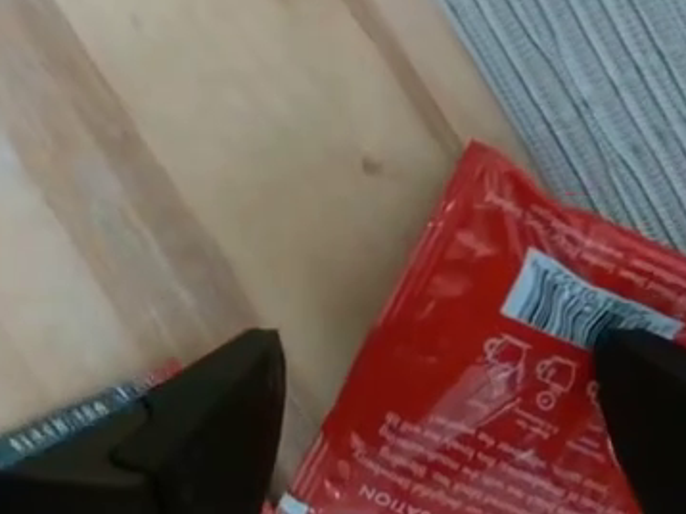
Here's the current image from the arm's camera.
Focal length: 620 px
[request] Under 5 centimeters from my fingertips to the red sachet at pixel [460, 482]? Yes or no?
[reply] yes
